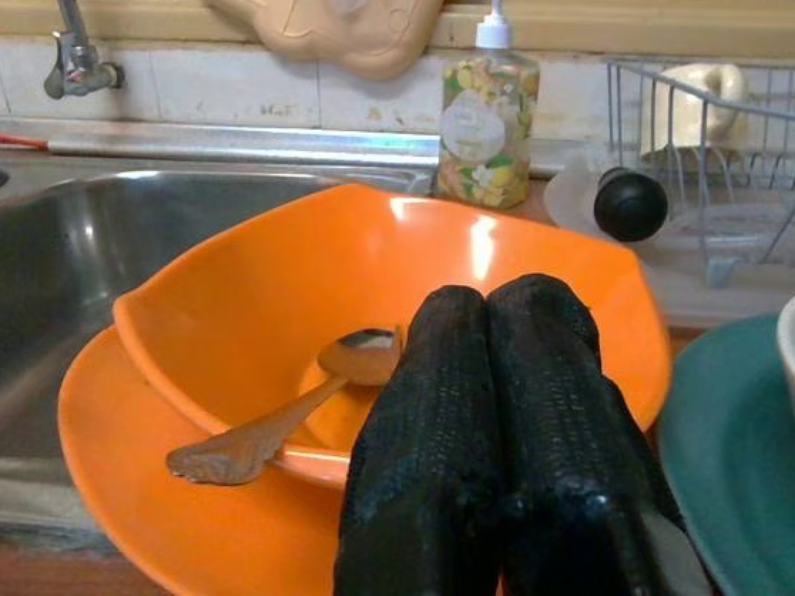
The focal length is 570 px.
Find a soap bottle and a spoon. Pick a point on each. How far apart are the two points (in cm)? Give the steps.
Soap bottle: at (490, 86), depth ≈ 45.5 cm
Spoon: at (231, 456), depth ≈ 13.3 cm
Offset across the image ≈ 19.9 cm
Depth offset = 45.5 - 13.3 = 32.2 cm
Total distance = √(offset across the image² + depth offset²) = √(19.9² + 32.2²) = 37.9 cm
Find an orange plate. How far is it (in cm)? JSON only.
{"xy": [225, 331], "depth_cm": 22.8}
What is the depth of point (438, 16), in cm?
56.8
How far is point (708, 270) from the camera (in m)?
0.348
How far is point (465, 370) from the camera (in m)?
0.072
